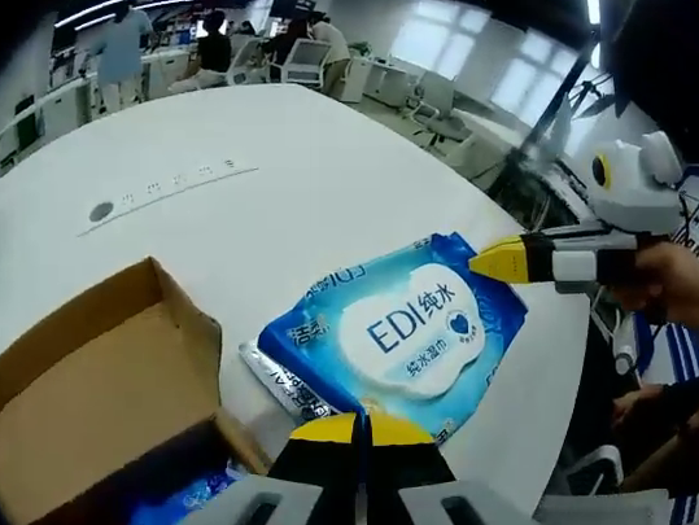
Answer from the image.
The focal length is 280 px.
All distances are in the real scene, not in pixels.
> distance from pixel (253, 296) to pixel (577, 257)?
259 mm
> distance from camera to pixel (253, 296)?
240 mm
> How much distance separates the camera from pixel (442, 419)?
123 mm
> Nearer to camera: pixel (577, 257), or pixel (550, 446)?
Pixel (577, 257)
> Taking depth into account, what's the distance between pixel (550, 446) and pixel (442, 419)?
225 mm
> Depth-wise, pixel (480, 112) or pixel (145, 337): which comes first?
Pixel (145, 337)
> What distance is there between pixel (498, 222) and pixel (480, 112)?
3870 mm
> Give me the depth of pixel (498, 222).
498 mm
